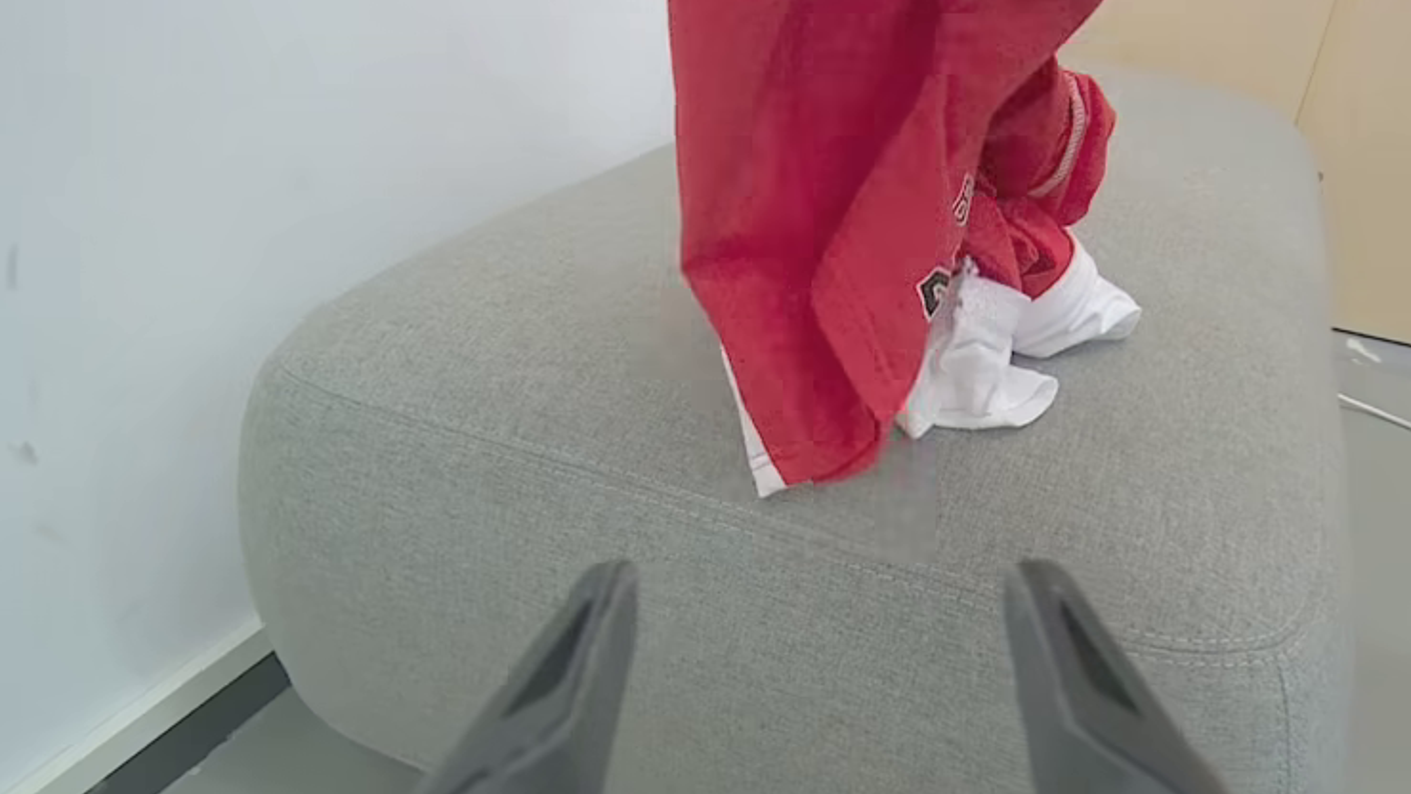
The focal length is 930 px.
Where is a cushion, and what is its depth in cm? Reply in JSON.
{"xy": [928, 747], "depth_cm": 36.6}
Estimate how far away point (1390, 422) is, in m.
1.14
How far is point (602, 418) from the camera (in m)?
0.40
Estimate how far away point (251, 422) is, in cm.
45.4
